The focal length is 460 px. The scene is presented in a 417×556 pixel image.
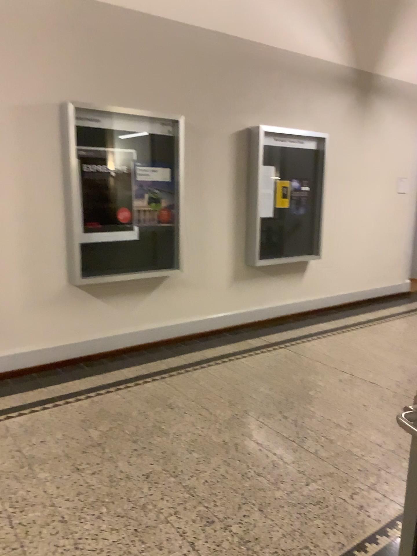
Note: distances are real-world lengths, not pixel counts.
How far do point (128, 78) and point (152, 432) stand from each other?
2.96m

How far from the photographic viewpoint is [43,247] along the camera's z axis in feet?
12.6

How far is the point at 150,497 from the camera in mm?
2318

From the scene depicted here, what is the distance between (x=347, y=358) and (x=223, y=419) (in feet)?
5.49

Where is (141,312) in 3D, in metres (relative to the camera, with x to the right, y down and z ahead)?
(-0.64, 0.40, 4.48)

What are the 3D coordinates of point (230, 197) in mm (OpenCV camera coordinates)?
(242, -794, 4953)

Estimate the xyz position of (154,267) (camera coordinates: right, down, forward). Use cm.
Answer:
(-51, -5, 440)

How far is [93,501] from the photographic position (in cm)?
227

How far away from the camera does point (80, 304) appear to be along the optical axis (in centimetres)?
411

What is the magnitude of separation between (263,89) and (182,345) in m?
2.84

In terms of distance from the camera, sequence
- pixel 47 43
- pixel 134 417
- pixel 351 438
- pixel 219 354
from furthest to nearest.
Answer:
1. pixel 219 354
2. pixel 47 43
3. pixel 134 417
4. pixel 351 438

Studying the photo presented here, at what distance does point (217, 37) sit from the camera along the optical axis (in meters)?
4.55

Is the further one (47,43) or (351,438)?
(47,43)

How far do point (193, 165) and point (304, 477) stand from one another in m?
3.11

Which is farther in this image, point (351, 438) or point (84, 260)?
point (84, 260)

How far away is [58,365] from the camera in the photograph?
405cm

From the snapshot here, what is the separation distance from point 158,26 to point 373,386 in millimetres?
3622

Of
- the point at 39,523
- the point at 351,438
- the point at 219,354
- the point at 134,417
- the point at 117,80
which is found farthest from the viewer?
the point at 219,354

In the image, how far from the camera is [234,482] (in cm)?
246

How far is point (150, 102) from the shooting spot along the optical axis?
4.22 metres

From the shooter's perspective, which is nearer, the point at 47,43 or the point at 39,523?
the point at 39,523

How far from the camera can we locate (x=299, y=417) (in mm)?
3164

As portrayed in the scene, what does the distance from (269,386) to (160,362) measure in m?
1.03
